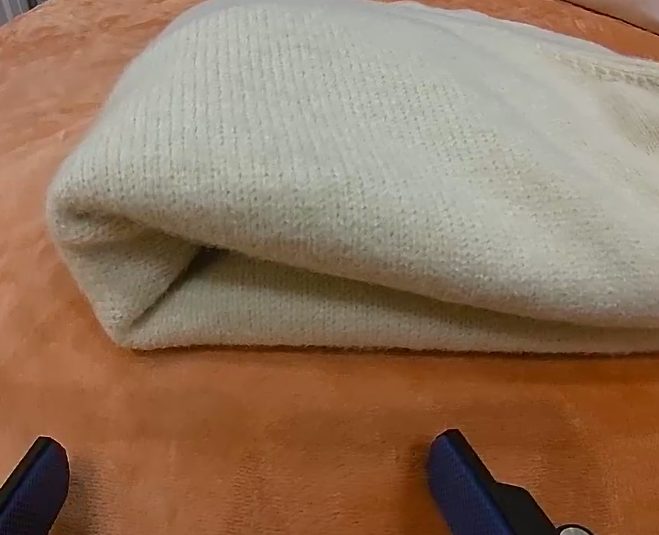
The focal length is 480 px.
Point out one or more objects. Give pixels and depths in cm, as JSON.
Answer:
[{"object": "folded cream sweater", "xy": [404, 178], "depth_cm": 11.2}]

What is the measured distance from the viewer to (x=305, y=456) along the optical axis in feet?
0.381

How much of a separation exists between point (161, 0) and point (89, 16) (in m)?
0.097

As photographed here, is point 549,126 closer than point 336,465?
No

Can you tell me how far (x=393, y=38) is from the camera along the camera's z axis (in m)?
0.149

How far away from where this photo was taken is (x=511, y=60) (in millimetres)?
170

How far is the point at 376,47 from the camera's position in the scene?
0.143 m

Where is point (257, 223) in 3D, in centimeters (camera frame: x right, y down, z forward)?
(-1.5, -1.0, 10.4)

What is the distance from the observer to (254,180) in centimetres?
10.3

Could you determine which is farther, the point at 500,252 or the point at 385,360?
the point at 385,360

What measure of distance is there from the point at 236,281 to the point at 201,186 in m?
0.037

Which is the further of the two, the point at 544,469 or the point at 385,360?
the point at 385,360

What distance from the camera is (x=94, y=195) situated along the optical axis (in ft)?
0.327

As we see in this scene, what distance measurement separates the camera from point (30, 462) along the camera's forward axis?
83mm

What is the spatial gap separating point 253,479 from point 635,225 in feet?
0.401

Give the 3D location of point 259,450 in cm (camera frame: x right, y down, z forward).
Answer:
(-1.7, 4.6, 11.6)

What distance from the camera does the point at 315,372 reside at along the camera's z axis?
13.6 centimetres
